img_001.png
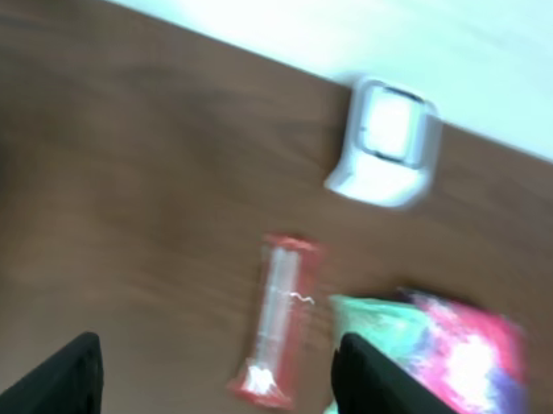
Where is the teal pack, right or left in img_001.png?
right
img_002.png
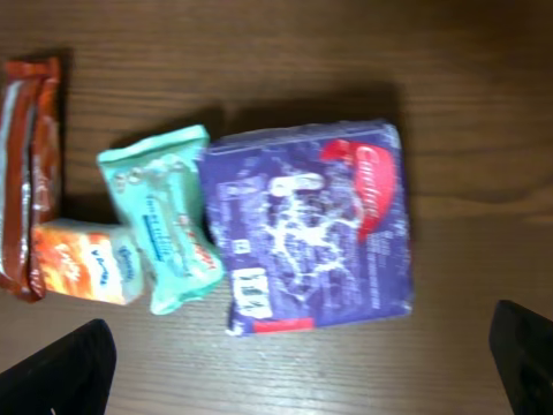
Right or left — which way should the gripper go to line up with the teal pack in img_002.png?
left
